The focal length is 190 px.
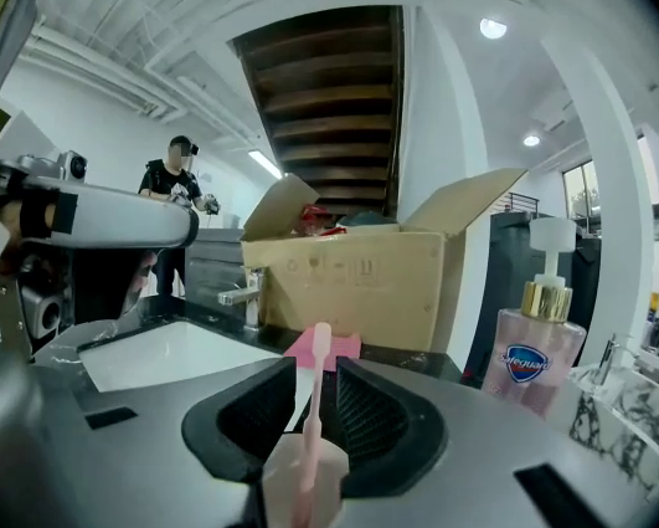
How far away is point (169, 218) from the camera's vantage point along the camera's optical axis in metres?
0.074

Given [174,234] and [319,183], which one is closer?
[174,234]

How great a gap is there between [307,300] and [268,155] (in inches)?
121.40

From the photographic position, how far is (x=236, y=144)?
2329mm

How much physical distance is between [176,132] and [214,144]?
63.0cm

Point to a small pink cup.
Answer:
(305, 491)

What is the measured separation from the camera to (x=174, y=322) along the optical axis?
41.1 centimetres

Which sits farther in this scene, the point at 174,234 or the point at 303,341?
the point at 303,341

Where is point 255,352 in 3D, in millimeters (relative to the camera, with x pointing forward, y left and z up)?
(373, 163, -196)

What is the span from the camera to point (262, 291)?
0.451 meters

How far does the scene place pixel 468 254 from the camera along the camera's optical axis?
54.6 centimetres

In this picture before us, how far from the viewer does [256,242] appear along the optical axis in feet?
1.574

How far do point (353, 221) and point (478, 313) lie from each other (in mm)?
974

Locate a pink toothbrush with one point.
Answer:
(315, 388)

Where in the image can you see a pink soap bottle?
(533, 347)

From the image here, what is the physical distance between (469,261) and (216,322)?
2.610 ft

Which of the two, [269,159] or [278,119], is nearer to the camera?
[278,119]

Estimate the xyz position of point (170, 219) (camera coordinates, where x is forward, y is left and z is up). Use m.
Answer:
(0.075, 0.080, 0.023)

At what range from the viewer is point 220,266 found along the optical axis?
800 millimetres

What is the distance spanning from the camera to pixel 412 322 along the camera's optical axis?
1.320 feet
